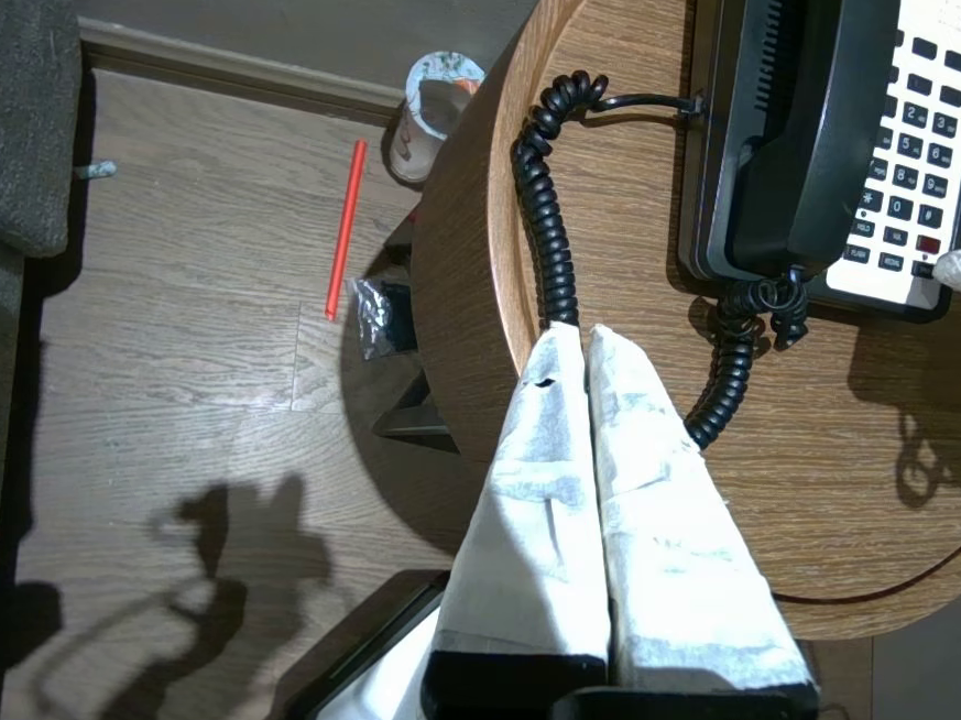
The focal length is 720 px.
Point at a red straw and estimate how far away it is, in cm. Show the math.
Location: (346, 227)
Endpoints: (328, 319), (362, 137)
Apparent size = √((362 - 328)² + (319 - 137)²) = 185 px
Physical size ≈ 24.1 cm
Depth = focal length × physical size / apparent size = 720 × 24.1 / 185 = 93.8 cm
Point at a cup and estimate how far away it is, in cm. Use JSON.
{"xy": [437, 101], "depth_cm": 78.2}
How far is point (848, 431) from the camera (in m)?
0.396
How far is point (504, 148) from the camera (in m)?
0.323
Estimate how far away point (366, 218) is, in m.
0.920
